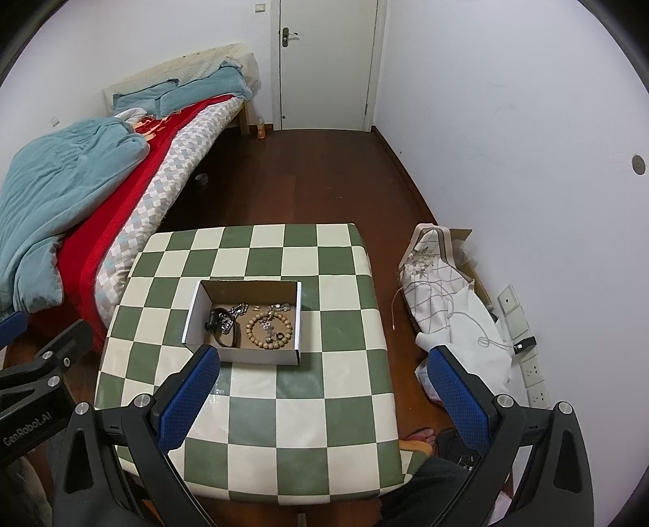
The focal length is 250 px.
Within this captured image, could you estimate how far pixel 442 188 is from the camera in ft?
3.610

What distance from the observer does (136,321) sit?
16.11 inches

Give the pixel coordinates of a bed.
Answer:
(81, 194)

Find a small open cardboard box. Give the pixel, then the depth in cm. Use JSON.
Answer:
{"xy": [194, 311], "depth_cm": 36.9}

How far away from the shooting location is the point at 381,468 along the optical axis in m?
0.287

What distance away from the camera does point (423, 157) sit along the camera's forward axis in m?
1.255

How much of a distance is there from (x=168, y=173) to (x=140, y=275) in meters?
0.487

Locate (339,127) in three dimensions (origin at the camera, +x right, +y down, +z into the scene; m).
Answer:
(0.158, -1.417, 2.100)

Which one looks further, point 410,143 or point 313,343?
point 410,143

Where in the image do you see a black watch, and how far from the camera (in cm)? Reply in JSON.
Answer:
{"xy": [222, 327], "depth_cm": 41.4}

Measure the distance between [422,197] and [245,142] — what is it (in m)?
1.551

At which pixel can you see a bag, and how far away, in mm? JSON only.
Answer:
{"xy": [442, 296], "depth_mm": 771}

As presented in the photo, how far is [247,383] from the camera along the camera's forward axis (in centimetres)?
36.5

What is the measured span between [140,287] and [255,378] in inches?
13.73

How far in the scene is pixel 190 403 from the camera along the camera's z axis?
7.6 centimetres

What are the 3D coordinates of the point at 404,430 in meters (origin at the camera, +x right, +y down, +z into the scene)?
(0.270, 0.516, 0.684)

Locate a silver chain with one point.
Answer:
(239, 309)

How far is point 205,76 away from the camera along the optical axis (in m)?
1.406

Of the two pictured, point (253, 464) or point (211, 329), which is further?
point (211, 329)

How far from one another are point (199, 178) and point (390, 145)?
145.9 cm

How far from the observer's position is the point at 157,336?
396 millimetres

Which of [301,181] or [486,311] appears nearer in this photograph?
[486,311]

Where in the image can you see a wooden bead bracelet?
[268, 330]
